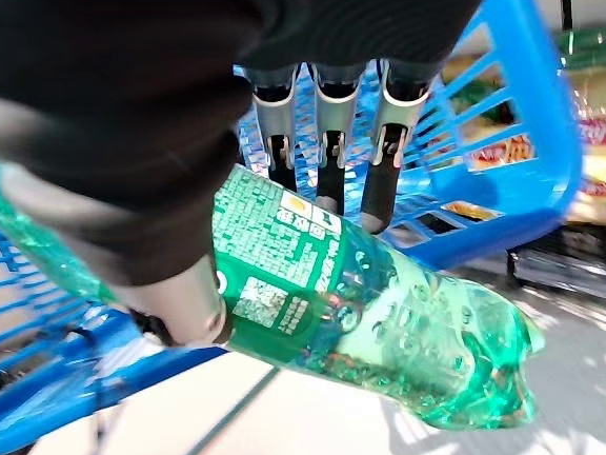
<question>Give me the depth of the surface at (154, 177).</question>
<answer>5.4 cm</answer>
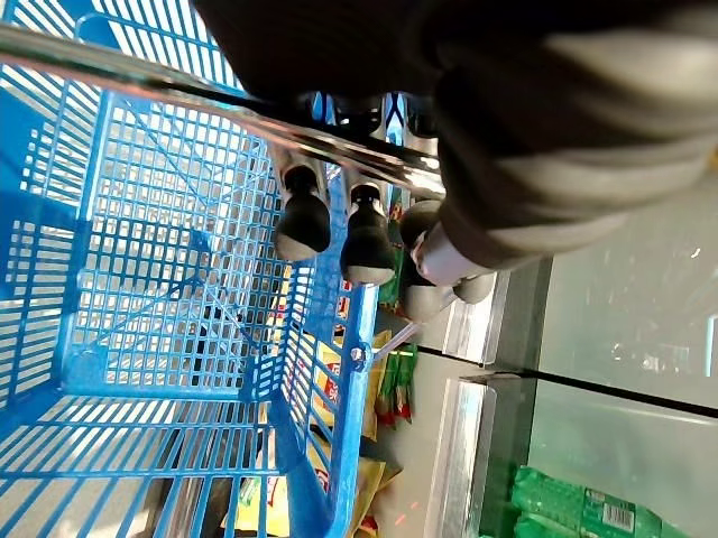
<question>Give me the depth of the surface at (219, 148).</question>
<answer>40.6 cm</answer>
